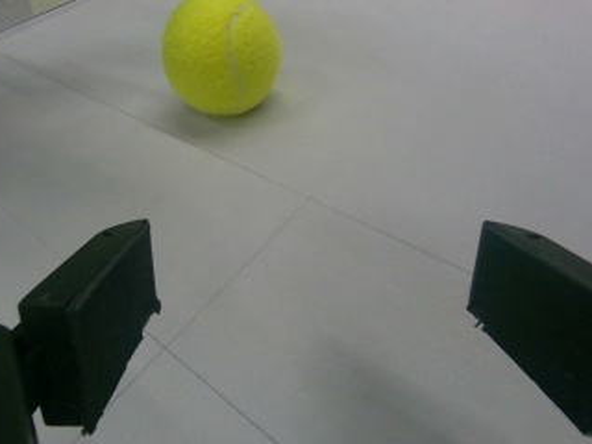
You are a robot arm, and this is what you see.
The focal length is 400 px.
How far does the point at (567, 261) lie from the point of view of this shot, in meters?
0.069
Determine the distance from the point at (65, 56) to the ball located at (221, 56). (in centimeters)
19.9
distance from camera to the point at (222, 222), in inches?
7.4
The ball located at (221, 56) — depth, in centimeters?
20.0
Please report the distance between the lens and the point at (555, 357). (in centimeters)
6.9
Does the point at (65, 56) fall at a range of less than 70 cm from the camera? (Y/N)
Y.
